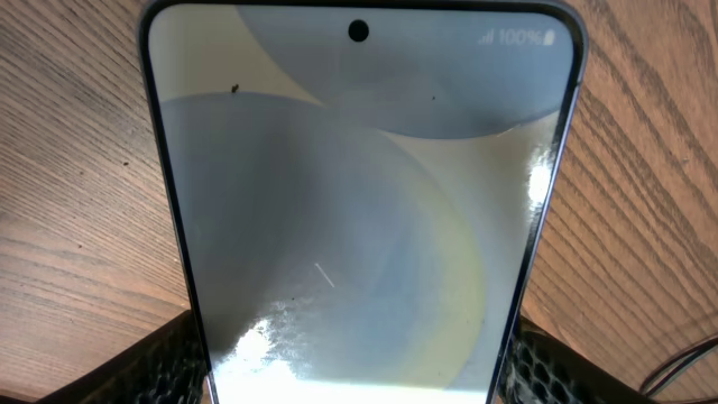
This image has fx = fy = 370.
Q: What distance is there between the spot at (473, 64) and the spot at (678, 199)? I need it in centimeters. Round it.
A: Somewhere around 20 centimeters.
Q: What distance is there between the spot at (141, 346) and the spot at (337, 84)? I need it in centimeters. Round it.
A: Somewhere around 6 centimeters.
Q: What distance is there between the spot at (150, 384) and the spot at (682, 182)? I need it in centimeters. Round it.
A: Somewhere around 24 centimeters.
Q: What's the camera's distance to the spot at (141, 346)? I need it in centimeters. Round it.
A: Its depth is about 7 centimeters.
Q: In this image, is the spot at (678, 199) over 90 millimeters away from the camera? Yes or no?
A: Yes
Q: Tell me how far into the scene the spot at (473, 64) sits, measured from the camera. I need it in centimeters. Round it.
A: It's roughly 6 centimeters from the lens.
